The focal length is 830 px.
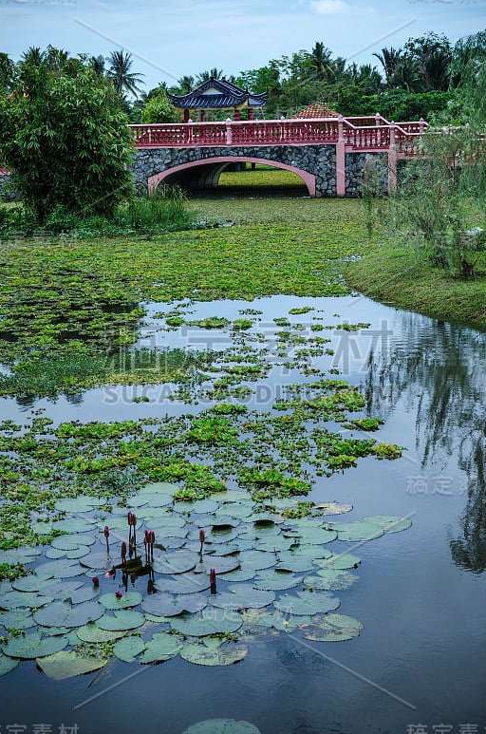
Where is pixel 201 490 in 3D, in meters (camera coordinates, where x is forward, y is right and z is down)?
(5.61, -0.28, 0.83)

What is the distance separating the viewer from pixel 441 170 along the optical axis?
11269 mm

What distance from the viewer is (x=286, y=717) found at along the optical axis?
11.6 feet

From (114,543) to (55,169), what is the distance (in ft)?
54.1

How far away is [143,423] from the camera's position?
690 cm

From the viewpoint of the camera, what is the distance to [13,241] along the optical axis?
1878cm

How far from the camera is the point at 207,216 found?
2234 cm

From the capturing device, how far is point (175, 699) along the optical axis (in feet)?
11.9

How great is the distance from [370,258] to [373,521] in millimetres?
9508

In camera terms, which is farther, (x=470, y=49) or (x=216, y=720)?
(x=470, y=49)

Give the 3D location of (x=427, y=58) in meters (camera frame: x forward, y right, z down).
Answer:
(44.98, 10.05, -16.79)

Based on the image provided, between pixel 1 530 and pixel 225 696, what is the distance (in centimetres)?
202

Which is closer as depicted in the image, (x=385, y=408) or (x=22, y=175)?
(x=385, y=408)

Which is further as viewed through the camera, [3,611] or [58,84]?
[58,84]

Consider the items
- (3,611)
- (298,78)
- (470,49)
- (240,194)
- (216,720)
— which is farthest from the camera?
(298,78)

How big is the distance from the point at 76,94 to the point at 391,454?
51.3 ft

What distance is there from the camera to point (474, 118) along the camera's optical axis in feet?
33.4

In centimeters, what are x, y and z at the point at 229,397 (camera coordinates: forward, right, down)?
(759, -13, 28)

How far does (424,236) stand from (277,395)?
5.12 meters

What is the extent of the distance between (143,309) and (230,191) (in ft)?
67.0

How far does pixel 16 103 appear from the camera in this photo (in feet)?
64.5

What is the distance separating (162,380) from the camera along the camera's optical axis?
812cm

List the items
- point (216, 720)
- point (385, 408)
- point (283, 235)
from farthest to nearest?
point (283, 235) > point (385, 408) > point (216, 720)
